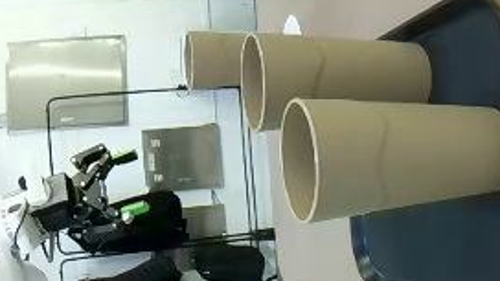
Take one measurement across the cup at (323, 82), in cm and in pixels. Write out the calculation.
Actual size ≈ 17.3 cm
Endpoints: (241, 82), (431, 82)
Apparent size = 431 − 241 = 190 px
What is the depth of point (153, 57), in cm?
407.3
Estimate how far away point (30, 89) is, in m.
3.827
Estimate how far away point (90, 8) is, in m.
3.919
